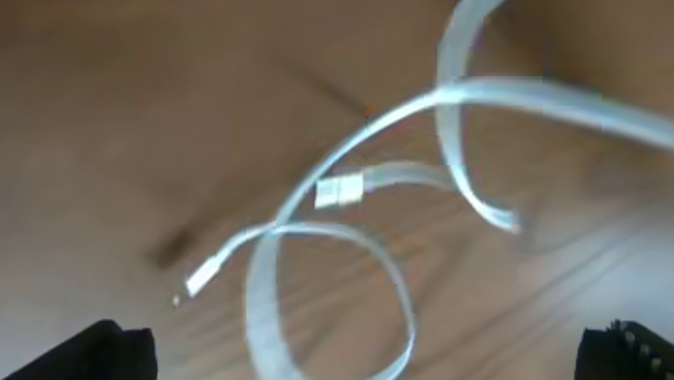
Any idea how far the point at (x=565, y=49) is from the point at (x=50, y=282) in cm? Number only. 39.4
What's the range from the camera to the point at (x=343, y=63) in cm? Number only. 34.6
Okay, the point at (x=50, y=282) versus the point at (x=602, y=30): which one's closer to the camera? point at (x=50, y=282)
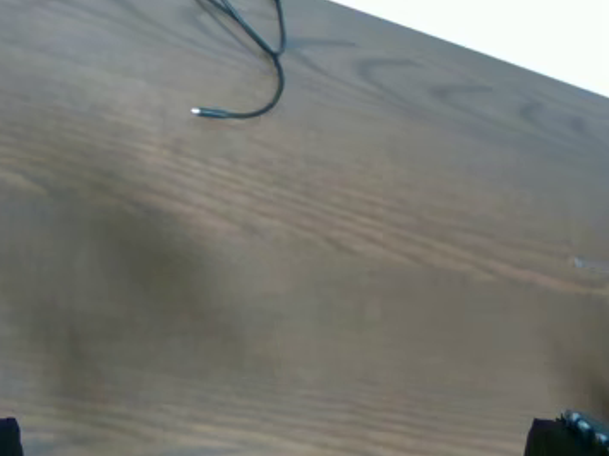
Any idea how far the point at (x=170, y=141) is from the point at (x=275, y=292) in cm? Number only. 16.6
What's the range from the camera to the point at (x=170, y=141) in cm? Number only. 50.1
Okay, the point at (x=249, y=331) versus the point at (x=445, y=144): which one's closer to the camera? point at (x=249, y=331)
